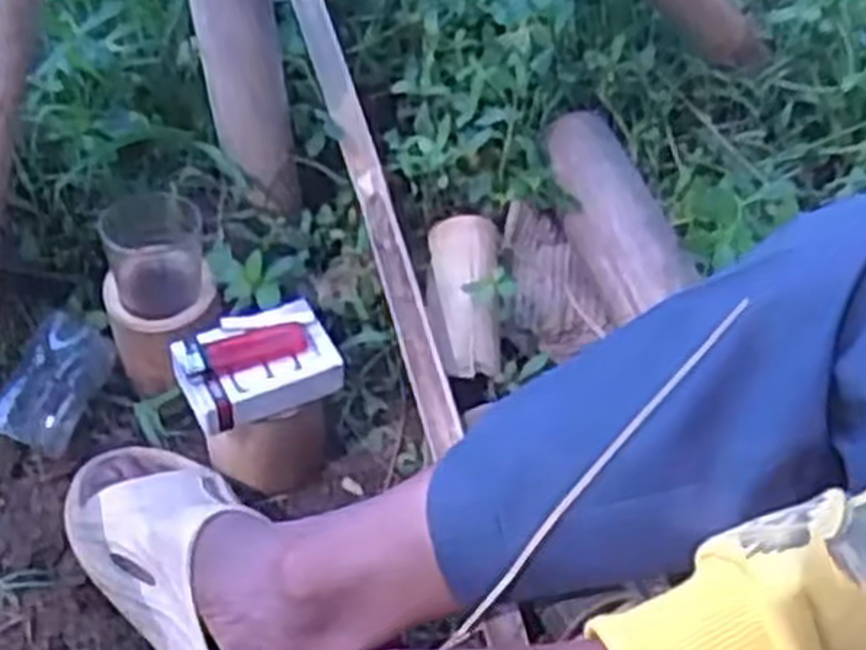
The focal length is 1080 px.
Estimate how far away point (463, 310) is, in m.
0.79
